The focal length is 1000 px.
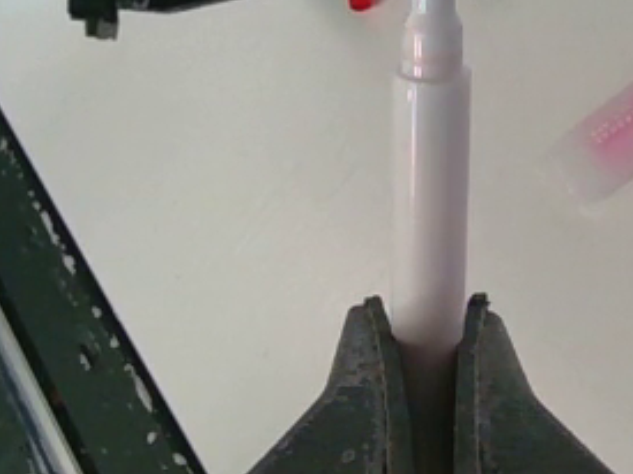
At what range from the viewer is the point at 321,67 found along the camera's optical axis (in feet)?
1.284

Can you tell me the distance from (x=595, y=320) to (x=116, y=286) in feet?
0.722

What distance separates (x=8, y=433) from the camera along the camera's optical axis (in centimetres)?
46.3

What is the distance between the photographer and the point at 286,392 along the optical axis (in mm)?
378

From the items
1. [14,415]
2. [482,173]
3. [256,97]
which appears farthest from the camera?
[14,415]

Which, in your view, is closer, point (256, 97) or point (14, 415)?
point (256, 97)

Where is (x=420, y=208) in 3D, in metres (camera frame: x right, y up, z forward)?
(0.012, 0.003, 0.111)

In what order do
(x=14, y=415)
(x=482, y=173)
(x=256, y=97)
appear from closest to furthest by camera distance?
(x=482, y=173), (x=256, y=97), (x=14, y=415)

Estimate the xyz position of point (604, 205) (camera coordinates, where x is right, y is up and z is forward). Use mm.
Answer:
(92, 10, 310)

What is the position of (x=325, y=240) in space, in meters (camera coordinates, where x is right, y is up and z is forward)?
(0.005, -0.001, 0.377)

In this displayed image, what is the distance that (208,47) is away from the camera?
431 millimetres

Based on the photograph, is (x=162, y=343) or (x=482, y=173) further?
(x=162, y=343)

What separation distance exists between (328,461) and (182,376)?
328 mm

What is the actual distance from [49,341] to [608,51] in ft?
0.915

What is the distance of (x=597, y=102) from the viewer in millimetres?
317

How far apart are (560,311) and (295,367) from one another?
0.356 ft

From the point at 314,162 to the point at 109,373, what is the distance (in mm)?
131

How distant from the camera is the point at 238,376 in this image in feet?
1.288

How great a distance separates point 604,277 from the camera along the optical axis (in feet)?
1.005

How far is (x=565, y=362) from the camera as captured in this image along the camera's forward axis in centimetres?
31.0

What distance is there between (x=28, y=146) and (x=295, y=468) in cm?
43.3

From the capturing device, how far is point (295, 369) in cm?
37.6
